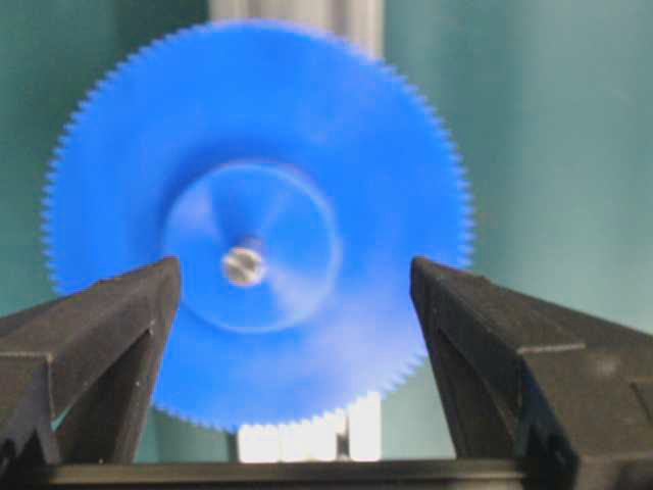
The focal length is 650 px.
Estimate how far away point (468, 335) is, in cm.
11.7
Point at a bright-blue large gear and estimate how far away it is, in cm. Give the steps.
Location: (337, 134)
Endpoints: (160, 409), (347, 41)
Size in the image = √((347 − 160)² + (409 − 41)²) = 413 px
Actual size ≈ 15.3 cm
Depth = focal length × actual size ÷ size in the image = 650 × 15.3 ÷ 413 = 24.1 cm
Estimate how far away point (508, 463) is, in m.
0.091
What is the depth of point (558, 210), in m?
0.277
